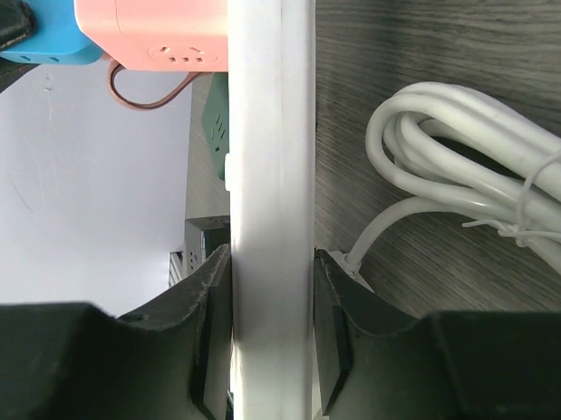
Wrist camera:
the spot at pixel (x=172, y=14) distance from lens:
13.6 centimeters.
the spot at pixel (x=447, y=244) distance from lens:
15.6 centimeters.
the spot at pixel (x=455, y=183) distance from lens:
12.6 centimeters.
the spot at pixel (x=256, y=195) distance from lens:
12.1 centimeters.
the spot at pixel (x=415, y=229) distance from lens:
17.1 centimeters.
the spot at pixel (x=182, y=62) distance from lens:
17.6 centimeters.
